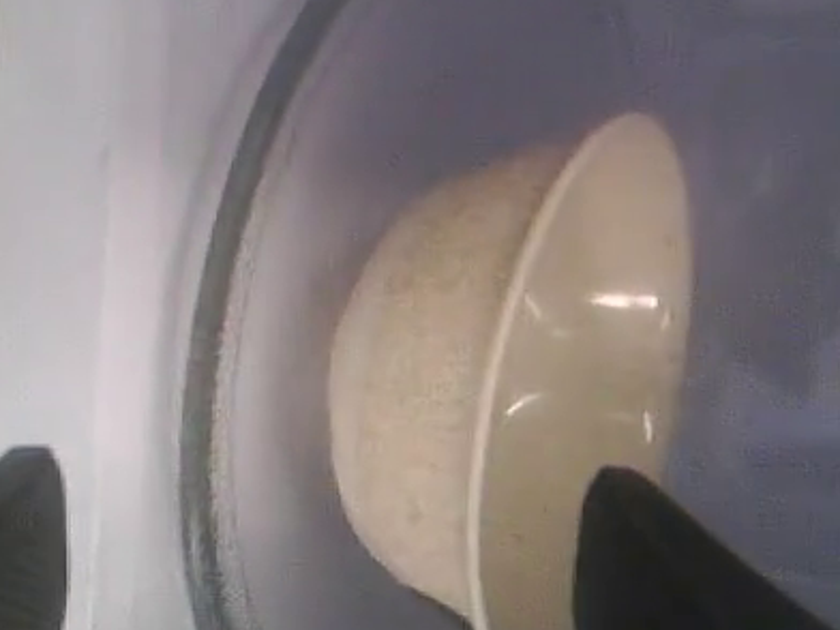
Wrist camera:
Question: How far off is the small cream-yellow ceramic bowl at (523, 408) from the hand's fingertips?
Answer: Around 146 millimetres

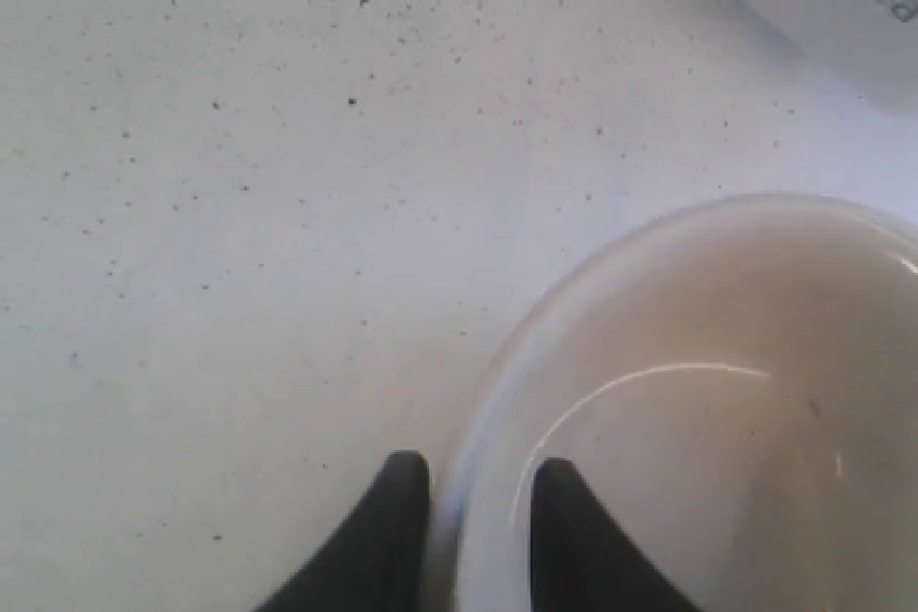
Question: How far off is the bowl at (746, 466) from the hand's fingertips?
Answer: Around 69 millimetres

